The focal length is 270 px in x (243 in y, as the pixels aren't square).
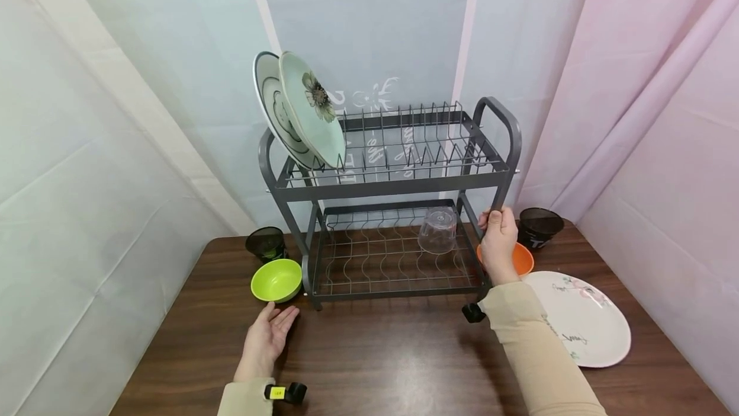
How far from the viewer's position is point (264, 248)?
0.686m

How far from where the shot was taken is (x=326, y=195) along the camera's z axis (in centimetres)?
41.8

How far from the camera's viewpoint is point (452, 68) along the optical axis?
0.482 meters

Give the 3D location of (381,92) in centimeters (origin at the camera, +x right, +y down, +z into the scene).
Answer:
(2.3, -24.2, 51.3)

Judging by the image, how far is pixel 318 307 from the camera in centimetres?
59.5

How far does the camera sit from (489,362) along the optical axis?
49.5 cm

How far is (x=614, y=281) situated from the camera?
1.917 ft

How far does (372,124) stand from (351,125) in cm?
4.5

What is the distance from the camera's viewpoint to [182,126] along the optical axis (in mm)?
544

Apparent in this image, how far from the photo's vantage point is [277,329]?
0.514 m

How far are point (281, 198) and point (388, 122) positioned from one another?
0.289 m

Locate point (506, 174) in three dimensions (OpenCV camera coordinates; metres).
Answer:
(0.195, -0.053, 0.391)

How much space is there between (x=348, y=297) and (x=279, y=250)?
20.4cm

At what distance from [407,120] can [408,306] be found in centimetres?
42.9

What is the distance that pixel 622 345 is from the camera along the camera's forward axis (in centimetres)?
47.2

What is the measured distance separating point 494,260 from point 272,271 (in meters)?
0.467

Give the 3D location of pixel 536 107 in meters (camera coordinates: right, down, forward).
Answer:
(0.327, -0.218, 0.535)

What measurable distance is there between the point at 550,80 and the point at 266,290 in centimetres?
73.0
